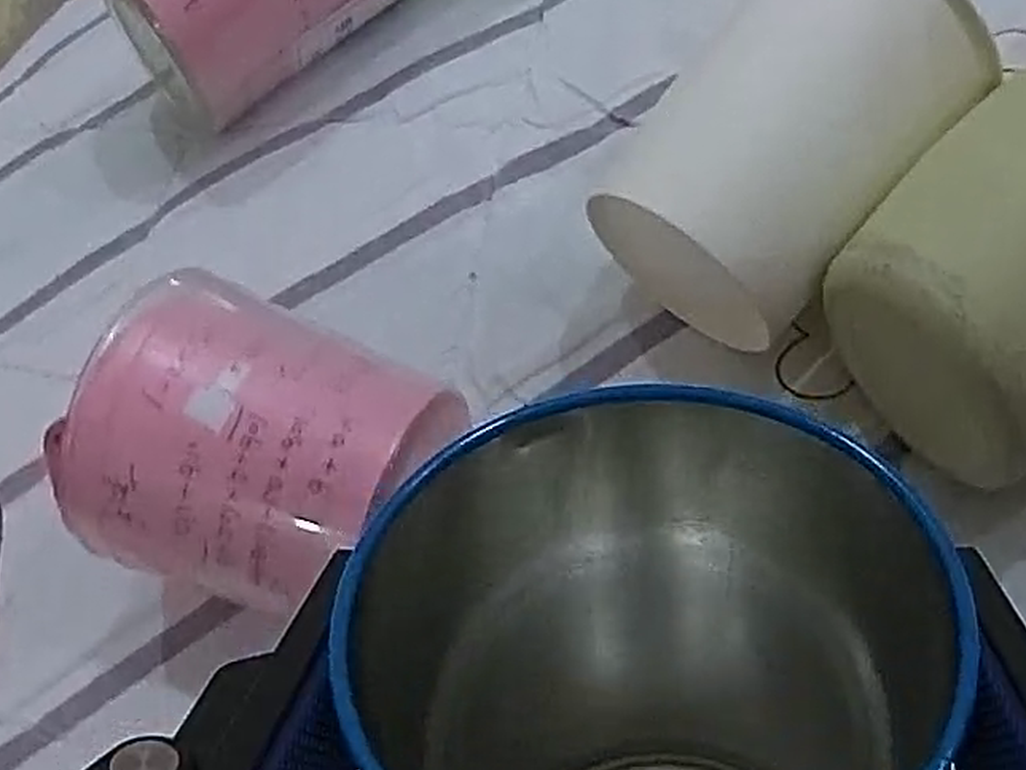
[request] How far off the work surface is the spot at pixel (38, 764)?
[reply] about 0 mm
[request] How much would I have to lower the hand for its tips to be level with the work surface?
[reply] about 71 mm
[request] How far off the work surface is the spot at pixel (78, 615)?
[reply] about 0 mm
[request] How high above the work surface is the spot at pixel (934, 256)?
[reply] about 56 mm
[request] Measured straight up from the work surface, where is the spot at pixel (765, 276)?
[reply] about 36 mm
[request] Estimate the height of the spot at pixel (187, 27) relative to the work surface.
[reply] about 47 mm
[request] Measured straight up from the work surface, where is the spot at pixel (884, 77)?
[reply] about 53 mm
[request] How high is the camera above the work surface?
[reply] about 198 mm
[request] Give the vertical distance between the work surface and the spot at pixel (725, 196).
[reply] about 46 mm
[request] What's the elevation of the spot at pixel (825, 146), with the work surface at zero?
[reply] about 48 mm
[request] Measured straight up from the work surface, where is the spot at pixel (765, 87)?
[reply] about 53 mm
